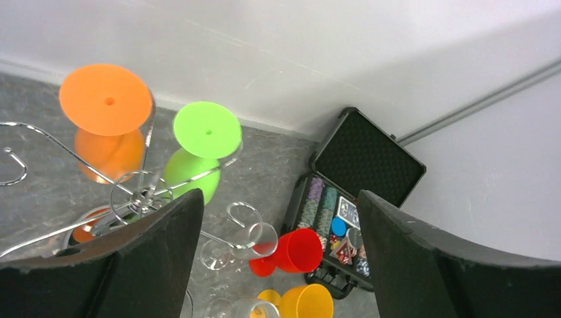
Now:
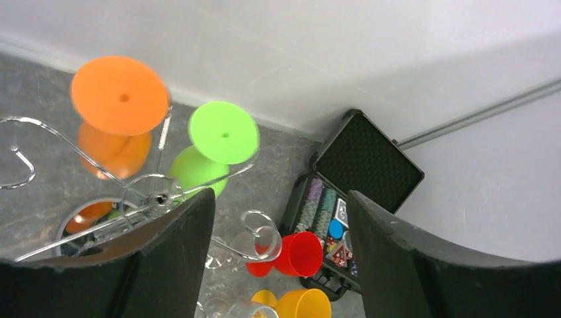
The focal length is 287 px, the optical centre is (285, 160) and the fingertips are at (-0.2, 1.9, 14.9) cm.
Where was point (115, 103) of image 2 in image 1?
[101, 107]
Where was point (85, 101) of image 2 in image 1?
[72, 106]
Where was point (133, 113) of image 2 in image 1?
[118, 115]
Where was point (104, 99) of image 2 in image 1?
[91, 103]
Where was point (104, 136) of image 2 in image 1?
[97, 140]
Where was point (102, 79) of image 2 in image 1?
[88, 85]
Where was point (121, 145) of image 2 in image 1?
[113, 148]
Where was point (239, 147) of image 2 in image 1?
[223, 142]
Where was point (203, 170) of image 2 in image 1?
[192, 169]
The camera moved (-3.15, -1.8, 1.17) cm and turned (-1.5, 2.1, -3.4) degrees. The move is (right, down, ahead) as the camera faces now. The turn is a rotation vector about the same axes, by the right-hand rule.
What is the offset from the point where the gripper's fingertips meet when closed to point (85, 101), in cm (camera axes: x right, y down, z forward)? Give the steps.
In image 1: (72, 106)
Lens distortion: small
Corrected for the turn = (72, 106) rotated by (1.5, -2.1, 3.4) degrees = (58, 83)
Disparity in x = 58 - 85 = -27 px
Pixels from centre = 58 - 285 = -227 px
Depth = (focal length * move right - pixels from centre * move ahead) / disparity = (287 * (-3.15) - (-227) * 1.17) / (-27) = (-904.05 - (-265.59)) / (-27) = -638.46 / (-27) = 23.6 cm
Right of the camera: about -16.7 cm
Down from the camera: about -4.9 cm
From the fingertips = (right, down, depth) - fingertips = (-16.7, -4.9, 23.6) - (-0.2, 1.9, 14.9) = (-16.5, -6.8, 8.7) cm
Is that point where the fingertips would close? no
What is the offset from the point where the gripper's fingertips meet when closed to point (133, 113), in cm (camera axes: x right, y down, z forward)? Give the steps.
In image 1: (118, 115)
Lens distortion: small
Corrected for the turn = (118, 115) rotated by (1.5, -2.1, 3.4) degrees = (106, 96)
Disparity in x = 106 - 133 = -27 px
Pixels from centre = 106 - 285 = -179 px
Depth = (focal length * move right - pixels from centre * move ahead) / disparity = (287 * (-3.15) - (-179) * 1.17) / (-27) = (-904.05 - (-209.43)) / (-27) = -694.62 / (-27) = 25.7 cm
Right of the camera = (x - centre x) * depth / focal length = (133 - 285) * 25.7 / 287 = -13.6 cm
Down from the camera = (y - centre y) * depth / focal length = (113 - 160) * 25.7 / 287 = -4.2 cm
From the fingertips = (right, down, depth) - fingertips = (-13.6, -4.2, 25.7) - (-0.2, 1.9, 14.9) = (-13.4, -6.1, 10.8) cm
Is that point where the fingertips would close? no
